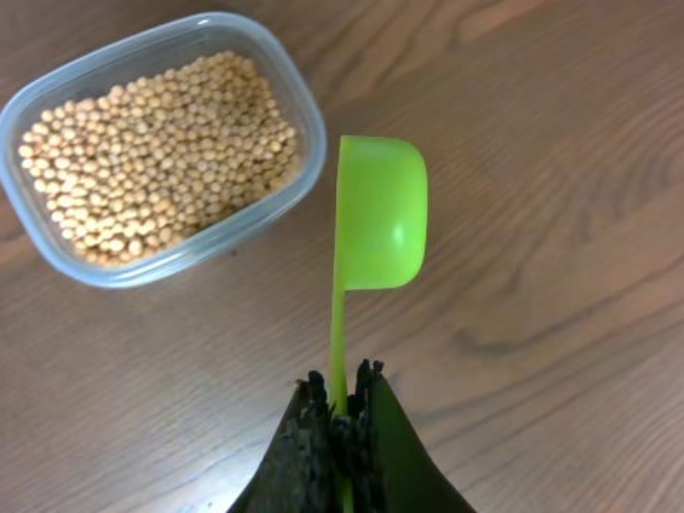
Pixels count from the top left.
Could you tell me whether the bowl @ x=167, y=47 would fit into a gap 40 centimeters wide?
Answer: Yes.
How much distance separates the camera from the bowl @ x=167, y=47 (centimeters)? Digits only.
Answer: 25.4
